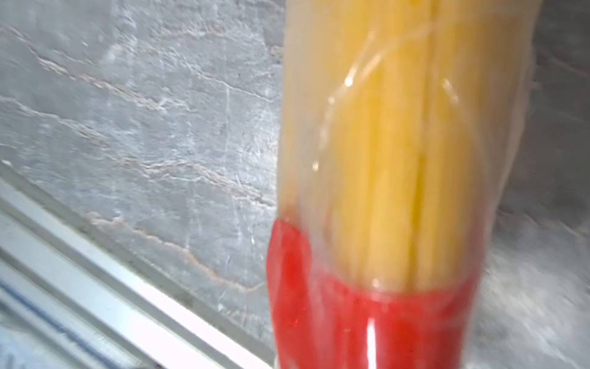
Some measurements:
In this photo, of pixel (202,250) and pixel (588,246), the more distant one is pixel (202,250).
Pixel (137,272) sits 23 centimetres from the camera.
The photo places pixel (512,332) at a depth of 14 centimetres.
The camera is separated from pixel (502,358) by 15 centimetres.
